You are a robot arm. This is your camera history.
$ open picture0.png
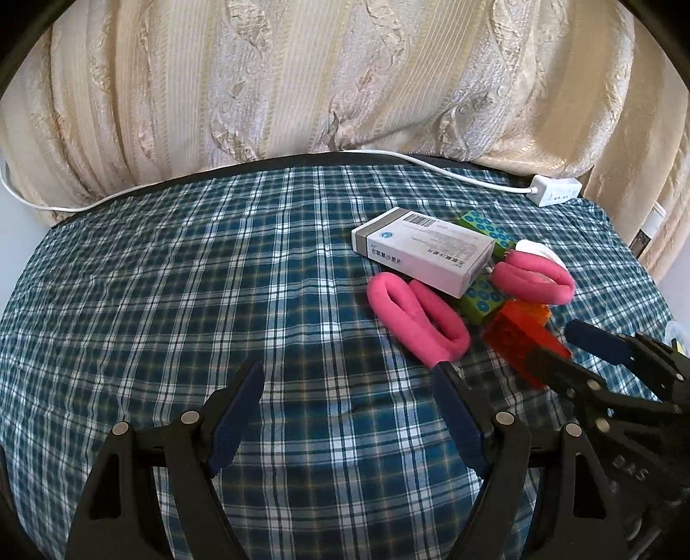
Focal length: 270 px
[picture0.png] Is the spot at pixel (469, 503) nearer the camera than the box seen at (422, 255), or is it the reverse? the spot at pixel (469, 503)
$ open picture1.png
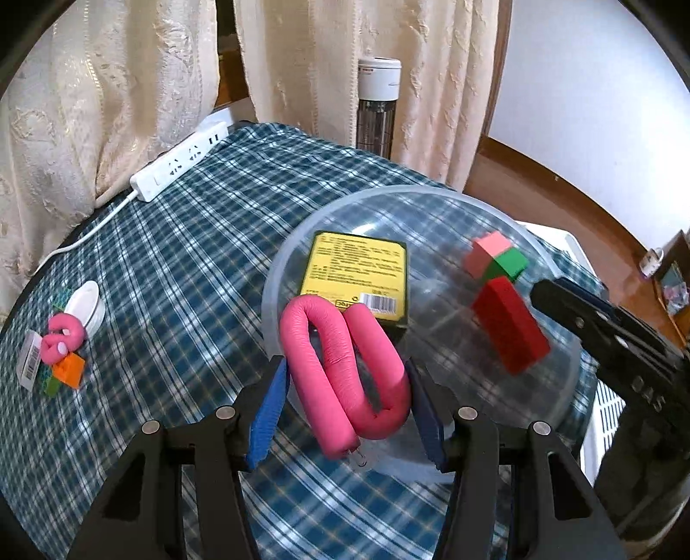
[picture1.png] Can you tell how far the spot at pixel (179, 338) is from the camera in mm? approximately 172 millimetres
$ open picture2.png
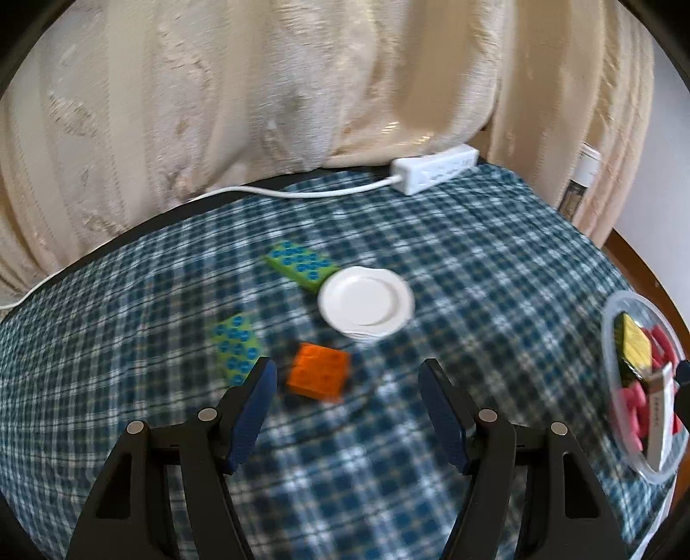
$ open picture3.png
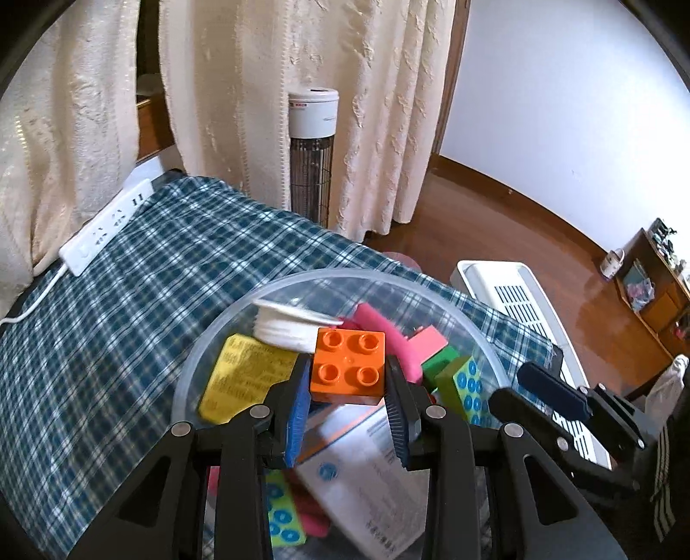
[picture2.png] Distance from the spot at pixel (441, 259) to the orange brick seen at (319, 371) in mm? approximately 165 millimetres
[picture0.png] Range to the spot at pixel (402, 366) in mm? approximately 160 millimetres
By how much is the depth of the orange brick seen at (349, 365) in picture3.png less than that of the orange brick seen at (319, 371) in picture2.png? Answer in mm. 48 millimetres
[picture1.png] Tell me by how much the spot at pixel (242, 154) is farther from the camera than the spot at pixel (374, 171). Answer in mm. approximately 51 millimetres
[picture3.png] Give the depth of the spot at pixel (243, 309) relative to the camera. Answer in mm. approximately 183 millimetres
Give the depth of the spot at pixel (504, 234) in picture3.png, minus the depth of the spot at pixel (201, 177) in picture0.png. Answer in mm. 1344 millimetres
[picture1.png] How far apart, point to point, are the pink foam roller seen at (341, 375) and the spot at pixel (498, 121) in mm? approximately 2560 millimetres
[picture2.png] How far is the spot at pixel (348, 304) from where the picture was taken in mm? approximately 191 millimetres
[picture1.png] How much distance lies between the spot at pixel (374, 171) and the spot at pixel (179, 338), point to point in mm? approximately 269 millimetres
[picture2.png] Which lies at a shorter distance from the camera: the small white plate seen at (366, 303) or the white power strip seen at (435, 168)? the small white plate
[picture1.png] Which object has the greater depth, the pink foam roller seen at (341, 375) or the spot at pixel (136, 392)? the spot at pixel (136, 392)
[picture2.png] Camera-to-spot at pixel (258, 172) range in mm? approximately 339 millimetres
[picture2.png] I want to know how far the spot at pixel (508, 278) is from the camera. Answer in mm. approximately 230 millimetres
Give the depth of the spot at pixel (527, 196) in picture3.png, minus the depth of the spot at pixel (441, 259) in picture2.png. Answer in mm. 1616 millimetres
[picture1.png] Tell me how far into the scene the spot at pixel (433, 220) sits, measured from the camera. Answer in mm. approximately 240 millimetres
